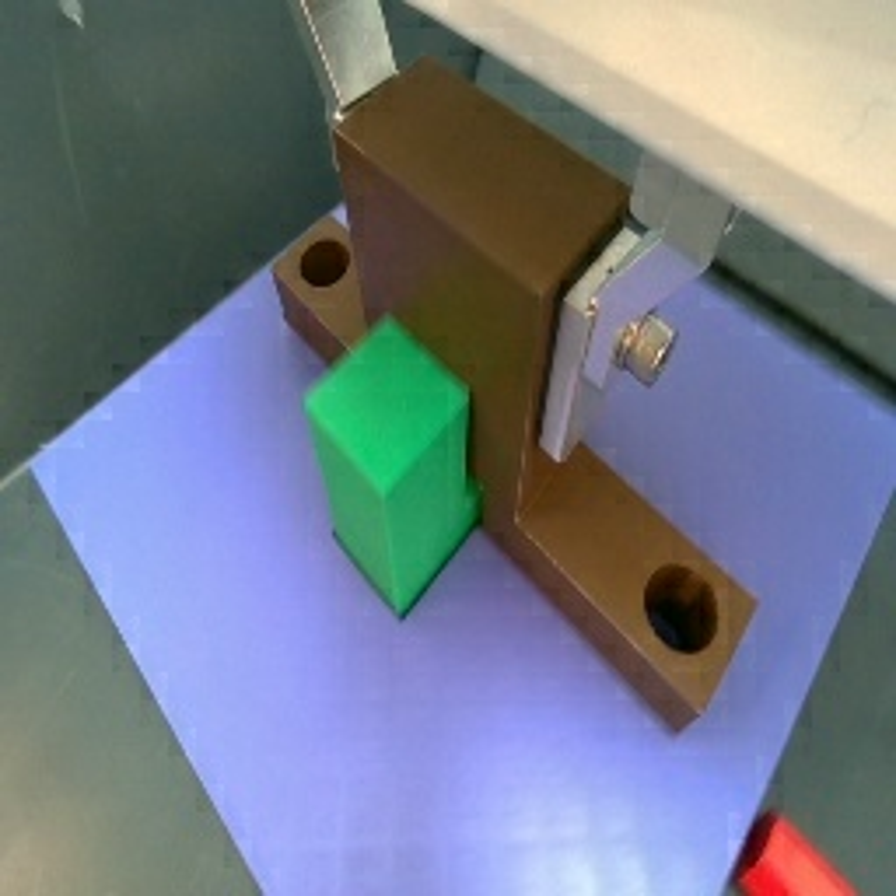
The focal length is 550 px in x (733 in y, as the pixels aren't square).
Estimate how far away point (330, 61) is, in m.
0.12
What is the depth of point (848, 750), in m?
0.20
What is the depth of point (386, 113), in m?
0.12
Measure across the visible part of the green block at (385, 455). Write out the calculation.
Physical size ≈ 6.5 cm
Edge pixels: (315, 385), (468, 538)
Size in pixels = √((468 − 315)² + (538 − 385)²) = 216 px
